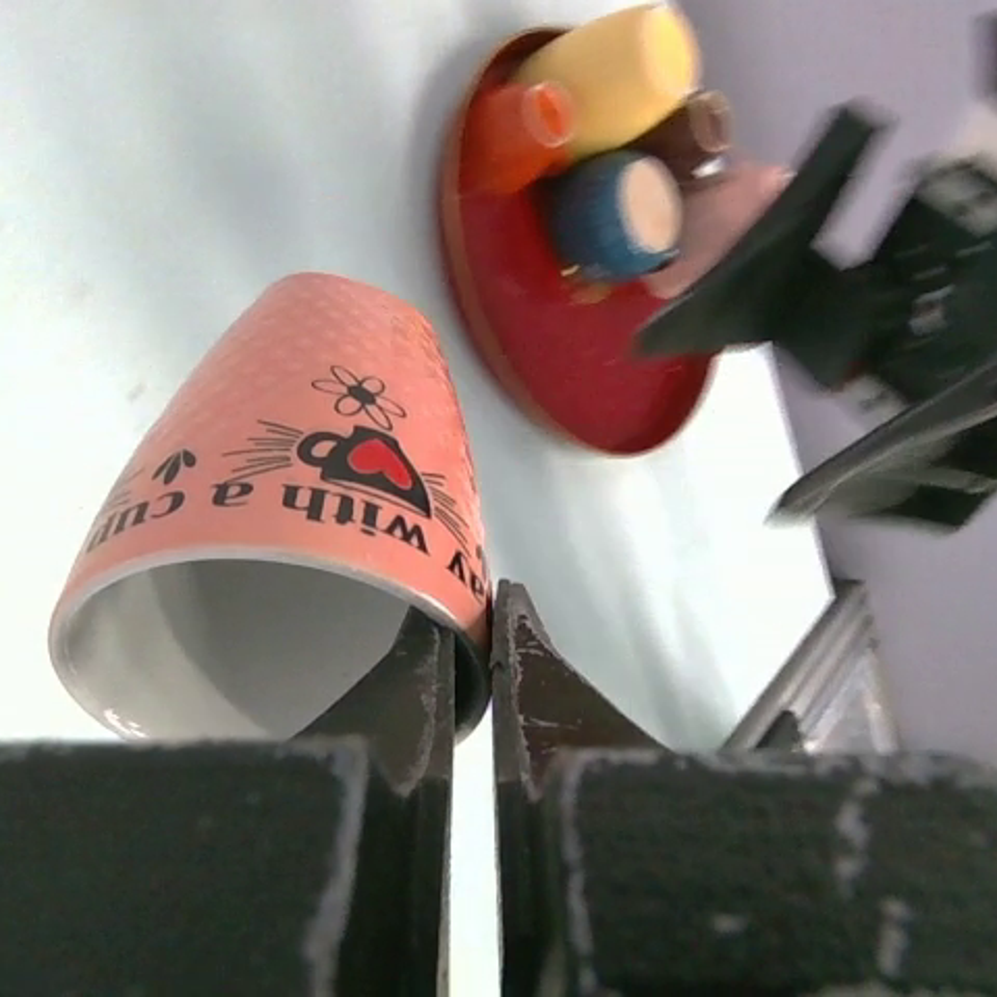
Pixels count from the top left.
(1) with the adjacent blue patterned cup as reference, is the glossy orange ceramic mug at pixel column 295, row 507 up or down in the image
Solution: down
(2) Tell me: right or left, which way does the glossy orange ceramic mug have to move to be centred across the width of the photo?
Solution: right
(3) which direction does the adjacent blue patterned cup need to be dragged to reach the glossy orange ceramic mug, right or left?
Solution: left
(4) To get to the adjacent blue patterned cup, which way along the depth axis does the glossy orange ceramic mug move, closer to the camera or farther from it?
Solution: farther
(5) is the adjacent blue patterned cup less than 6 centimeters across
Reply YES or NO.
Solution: NO
